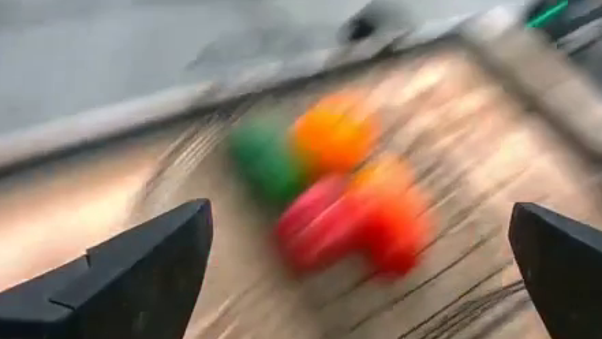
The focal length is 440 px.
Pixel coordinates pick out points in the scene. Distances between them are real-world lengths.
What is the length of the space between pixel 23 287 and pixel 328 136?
389 millimetres

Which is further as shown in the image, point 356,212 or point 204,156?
point 204,156

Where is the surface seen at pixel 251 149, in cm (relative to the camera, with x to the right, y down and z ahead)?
(-4.9, -2.1, 45.3)

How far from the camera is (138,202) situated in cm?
40.6

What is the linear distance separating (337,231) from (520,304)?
23.2 centimetres

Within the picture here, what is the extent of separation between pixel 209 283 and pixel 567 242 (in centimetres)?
33.5

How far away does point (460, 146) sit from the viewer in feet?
1.924

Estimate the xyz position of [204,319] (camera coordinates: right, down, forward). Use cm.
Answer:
(-7.7, 11.9, 36.4)

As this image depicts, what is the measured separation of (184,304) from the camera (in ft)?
0.308

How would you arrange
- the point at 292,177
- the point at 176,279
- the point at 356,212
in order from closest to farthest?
the point at 176,279, the point at 356,212, the point at 292,177

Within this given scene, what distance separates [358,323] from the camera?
0.398 meters

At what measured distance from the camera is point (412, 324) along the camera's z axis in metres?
0.412

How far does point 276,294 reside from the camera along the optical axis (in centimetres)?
39.3

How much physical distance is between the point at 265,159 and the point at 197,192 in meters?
0.073

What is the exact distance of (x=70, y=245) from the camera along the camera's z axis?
14.58 inches

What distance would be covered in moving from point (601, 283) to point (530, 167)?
0.598m

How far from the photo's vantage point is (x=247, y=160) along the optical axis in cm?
45.0

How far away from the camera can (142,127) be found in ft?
1.459

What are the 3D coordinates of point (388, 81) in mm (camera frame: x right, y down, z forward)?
(127, -128, 626)

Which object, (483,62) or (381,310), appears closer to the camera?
(381,310)

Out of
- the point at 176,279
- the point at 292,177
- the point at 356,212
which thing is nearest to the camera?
the point at 176,279

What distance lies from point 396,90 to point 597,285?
56.6 cm

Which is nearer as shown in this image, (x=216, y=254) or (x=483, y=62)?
(x=216, y=254)
